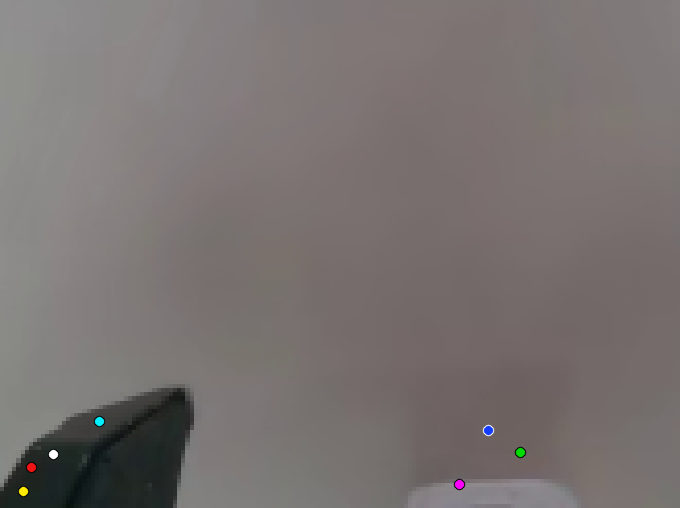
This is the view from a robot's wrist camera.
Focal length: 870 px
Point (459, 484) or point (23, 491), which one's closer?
point (23, 491)
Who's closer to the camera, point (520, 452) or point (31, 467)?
point (31, 467)
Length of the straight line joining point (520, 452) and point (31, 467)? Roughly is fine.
3 in
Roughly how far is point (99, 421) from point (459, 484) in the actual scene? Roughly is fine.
2 in
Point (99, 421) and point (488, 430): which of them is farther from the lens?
point (488, 430)
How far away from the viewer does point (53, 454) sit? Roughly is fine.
3 in
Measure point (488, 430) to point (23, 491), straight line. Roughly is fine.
3 in
